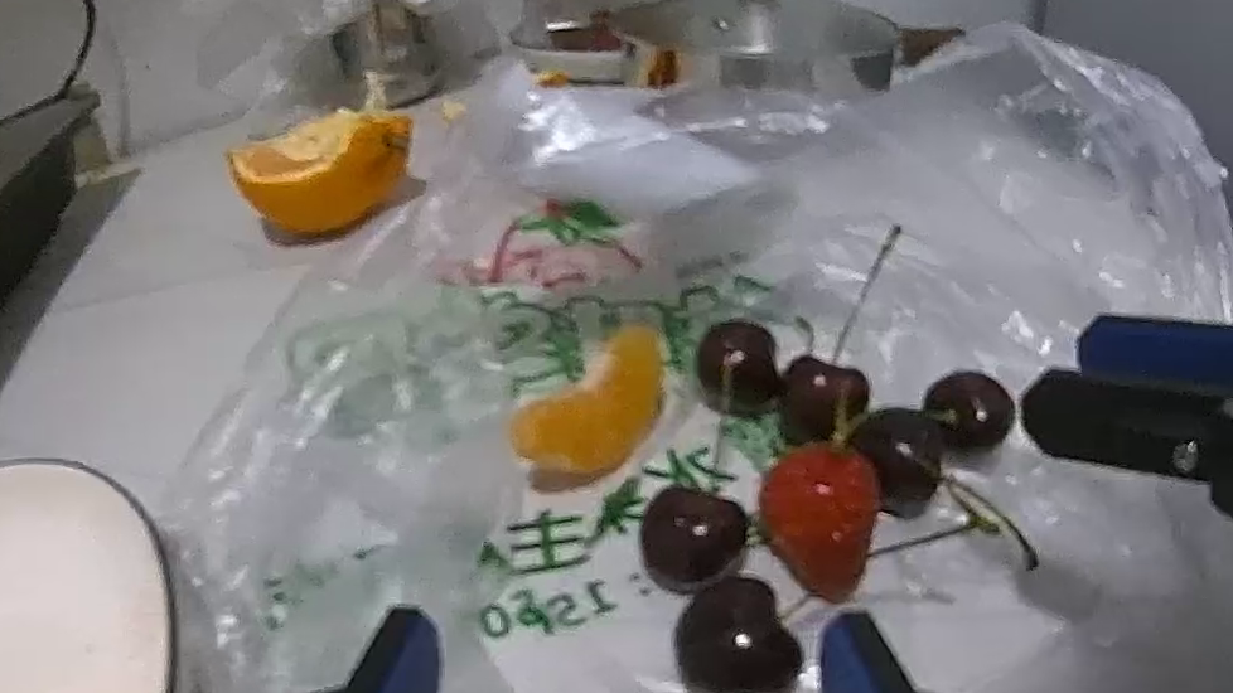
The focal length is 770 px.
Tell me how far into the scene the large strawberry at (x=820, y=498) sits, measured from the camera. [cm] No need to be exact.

18 cm

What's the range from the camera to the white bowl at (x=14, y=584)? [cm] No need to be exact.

18 cm

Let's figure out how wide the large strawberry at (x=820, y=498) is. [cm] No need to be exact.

3 cm

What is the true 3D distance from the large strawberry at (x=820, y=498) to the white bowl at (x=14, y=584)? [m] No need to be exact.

0.24 m

